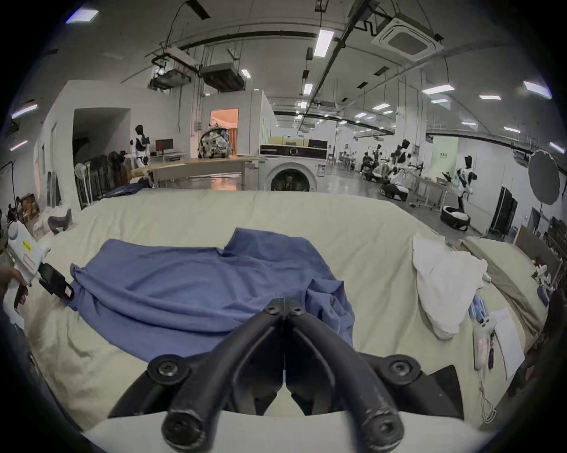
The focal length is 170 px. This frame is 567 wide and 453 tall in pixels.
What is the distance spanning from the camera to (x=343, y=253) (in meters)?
0.415

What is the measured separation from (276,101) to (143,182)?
7836mm

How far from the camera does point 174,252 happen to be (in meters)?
0.363

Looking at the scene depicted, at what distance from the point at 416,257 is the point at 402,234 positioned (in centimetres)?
16.8

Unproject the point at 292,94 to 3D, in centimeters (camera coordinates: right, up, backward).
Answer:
(42.6, 615.3, -623.4)

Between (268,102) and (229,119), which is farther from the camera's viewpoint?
(268,102)

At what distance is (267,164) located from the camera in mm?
1372

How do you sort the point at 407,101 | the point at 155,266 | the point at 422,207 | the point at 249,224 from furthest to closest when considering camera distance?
the point at 407,101 > the point at 422,207 > the point at 249,224 > the point at 155,266

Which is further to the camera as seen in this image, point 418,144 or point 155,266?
point 418,144

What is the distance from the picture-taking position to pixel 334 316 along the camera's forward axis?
0.203 metres

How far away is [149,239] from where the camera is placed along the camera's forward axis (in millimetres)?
401

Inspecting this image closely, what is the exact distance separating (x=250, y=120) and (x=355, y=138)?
4.601 meters

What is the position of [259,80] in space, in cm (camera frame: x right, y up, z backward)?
(-109.4, 659.4, -565.8)

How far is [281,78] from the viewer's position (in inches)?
221.25

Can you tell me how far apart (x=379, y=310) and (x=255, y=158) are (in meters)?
1.273

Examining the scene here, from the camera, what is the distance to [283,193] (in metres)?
0.880

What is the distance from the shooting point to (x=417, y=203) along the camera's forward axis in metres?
3.390

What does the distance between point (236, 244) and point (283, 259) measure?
4.44 inches

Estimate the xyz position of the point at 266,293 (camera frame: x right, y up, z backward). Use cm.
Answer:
(-3.0, -12.1, -28.7)

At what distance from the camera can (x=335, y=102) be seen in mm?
6409

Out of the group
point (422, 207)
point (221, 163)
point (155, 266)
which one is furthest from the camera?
point (422, 207)

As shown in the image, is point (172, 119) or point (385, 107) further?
point (385, 107)

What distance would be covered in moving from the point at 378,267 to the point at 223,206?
602 millimetres
